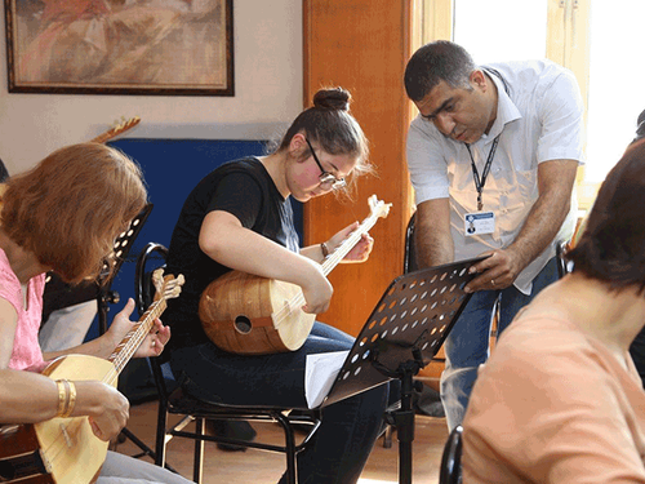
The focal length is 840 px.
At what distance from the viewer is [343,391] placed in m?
1.91

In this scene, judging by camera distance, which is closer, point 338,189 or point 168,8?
point 338,189

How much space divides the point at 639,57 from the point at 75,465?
10.1 ft

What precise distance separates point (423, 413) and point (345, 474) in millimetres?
1441

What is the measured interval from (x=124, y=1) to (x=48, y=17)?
0.41 m

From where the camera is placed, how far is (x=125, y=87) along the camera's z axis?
4078 millimetres

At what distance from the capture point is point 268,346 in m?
2.14

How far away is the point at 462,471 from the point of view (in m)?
1.10

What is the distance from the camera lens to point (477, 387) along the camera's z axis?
972 millimetres

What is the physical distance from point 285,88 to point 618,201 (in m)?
3.14

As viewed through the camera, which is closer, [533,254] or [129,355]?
[129,355]

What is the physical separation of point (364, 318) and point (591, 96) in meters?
1.42

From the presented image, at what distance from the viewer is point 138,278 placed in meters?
2.24

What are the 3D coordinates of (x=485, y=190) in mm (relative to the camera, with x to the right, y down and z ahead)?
(495, -157, 2544)

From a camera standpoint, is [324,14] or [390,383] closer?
[390,383]

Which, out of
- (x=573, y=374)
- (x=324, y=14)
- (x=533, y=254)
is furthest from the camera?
(x=324, y=14)

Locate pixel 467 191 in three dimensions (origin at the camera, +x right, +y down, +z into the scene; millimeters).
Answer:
(447, -155, 2580)

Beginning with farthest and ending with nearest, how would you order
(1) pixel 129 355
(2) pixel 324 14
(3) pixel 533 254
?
(2) pixel 324 14 > (3) pixel 533 254 > (1) pixel 129 355

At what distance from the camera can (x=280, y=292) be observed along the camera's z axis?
216 centimetres

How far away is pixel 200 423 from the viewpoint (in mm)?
2545

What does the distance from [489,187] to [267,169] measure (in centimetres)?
70

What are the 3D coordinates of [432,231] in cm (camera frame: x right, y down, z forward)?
(33, -3, 250)

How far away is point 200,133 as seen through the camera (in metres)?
4.08
